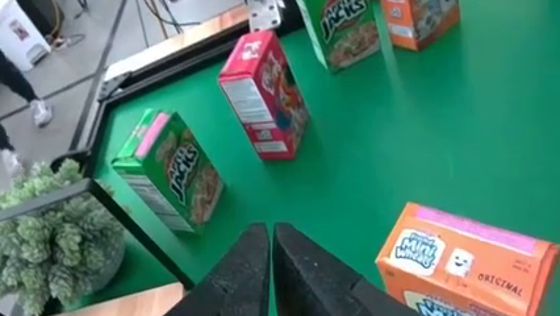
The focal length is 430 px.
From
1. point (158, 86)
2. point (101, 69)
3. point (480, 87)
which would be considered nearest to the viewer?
point (480, 87)

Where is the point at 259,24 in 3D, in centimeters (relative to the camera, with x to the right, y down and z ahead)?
(-3.4, -21.2, 68.2)

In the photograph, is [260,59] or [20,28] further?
[20,28]

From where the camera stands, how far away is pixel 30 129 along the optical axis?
277.4 centimetres

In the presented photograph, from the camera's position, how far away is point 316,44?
53.5 centimetres

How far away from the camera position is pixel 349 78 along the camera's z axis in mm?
537

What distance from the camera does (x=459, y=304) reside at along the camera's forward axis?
21.2 centimetres

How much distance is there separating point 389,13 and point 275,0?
24.4 centimetres

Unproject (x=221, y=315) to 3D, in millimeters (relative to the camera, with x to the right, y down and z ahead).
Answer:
(-9, 23, 60)

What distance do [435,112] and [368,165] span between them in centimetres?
8.9

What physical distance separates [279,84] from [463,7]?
0.270 m

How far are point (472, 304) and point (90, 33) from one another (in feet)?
13.181

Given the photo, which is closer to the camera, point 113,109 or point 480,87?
point 480,87

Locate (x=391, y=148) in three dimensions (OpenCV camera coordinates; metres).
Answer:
(0.109, -0.010, 0.439)

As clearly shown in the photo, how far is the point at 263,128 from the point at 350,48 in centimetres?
17.1

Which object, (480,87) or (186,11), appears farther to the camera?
(186,11)

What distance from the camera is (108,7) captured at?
3919 millimetres

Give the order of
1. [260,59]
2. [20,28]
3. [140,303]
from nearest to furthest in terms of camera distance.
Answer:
[140,303] < [260,59] < [20,28]

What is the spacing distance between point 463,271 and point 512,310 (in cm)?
2.4

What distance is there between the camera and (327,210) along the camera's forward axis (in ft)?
1.359

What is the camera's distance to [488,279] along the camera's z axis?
0.201 m

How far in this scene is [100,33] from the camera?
3512 millimetres

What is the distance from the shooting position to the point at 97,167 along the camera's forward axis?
606mm
